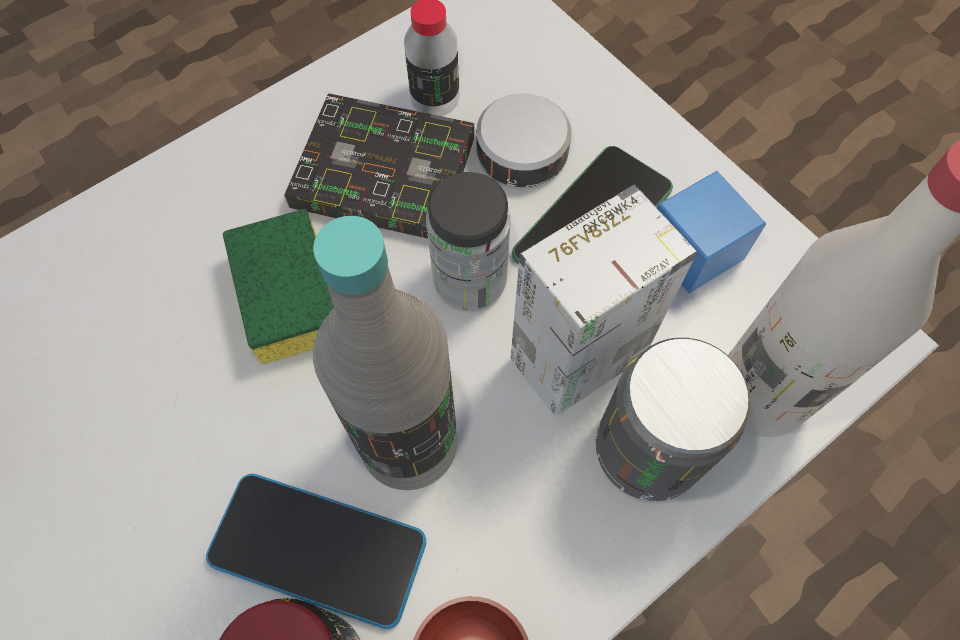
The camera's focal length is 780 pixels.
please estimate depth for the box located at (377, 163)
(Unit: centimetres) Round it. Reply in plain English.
The camera is 69 cm from the box located at (377, 163).

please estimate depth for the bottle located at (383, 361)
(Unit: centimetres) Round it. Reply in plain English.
The camera is 39 cm from the bottle located at (383, 361).

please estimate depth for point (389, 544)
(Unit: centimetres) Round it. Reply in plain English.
The camera is 56 cm from point (389, 544).

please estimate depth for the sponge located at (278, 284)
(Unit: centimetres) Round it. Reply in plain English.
The camera is 62 cm from the sponge located at (278, 284).

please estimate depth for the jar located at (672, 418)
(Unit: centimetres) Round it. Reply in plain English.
The camera is 48 cm from the jar located at (672, 418).

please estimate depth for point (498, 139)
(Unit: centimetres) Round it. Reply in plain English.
The camera is 68 cm from point (498, 139).

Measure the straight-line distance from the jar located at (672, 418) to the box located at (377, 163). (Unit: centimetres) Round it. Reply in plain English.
approx 36 cm

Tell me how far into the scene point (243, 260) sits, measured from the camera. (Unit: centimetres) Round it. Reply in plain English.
It's 63 cm away.

